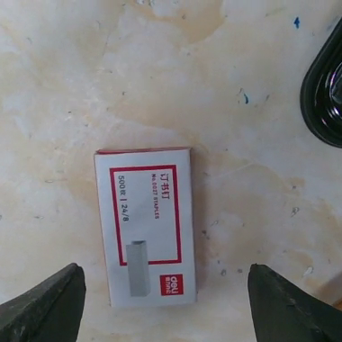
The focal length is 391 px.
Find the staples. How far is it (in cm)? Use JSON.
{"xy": [144, 226], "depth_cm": 16.4}
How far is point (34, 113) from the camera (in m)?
0.16
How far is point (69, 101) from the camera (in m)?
0.16
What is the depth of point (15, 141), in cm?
16.5
